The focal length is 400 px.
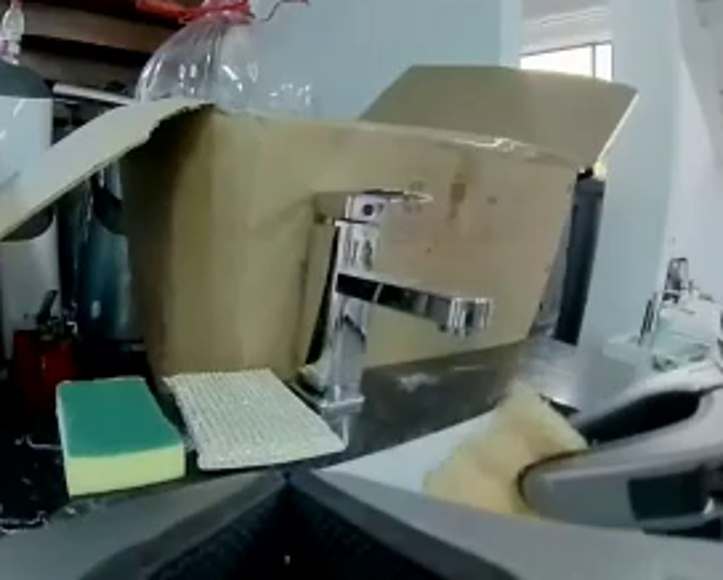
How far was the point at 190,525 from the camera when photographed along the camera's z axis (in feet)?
0.231

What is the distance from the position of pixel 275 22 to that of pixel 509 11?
1.153 m

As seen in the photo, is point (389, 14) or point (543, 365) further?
point (389, 14)

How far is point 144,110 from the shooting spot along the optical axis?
279 mm

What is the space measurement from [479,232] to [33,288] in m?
1.118

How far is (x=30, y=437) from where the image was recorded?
183 millimetres

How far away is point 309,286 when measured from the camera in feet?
1.085

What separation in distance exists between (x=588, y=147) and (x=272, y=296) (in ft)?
1.830

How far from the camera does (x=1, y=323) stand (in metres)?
0.736

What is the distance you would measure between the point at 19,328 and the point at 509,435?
0.863m

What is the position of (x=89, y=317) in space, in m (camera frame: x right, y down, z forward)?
(-0.851, 0.101, 1.077)

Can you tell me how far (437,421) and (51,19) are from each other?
2.189 metres

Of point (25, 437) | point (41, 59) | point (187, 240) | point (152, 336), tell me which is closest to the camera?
point (25, 437)

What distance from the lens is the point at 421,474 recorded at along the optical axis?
0.333m

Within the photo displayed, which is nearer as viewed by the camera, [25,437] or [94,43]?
[25,437]

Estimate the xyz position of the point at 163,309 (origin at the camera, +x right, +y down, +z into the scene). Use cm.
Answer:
(-20.5, 2.3, 38.3)

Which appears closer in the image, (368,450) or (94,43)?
(368,450)

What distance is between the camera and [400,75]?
96.7cm

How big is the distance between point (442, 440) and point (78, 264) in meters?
1.318

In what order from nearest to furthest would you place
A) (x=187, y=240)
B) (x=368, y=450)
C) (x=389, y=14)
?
(x=368, y=450)
(x=187, y=240)
(x=389, y=14)

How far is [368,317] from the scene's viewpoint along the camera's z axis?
0.322m

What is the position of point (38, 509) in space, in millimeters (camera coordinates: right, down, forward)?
(-146, 109, 138)

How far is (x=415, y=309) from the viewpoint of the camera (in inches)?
9.49
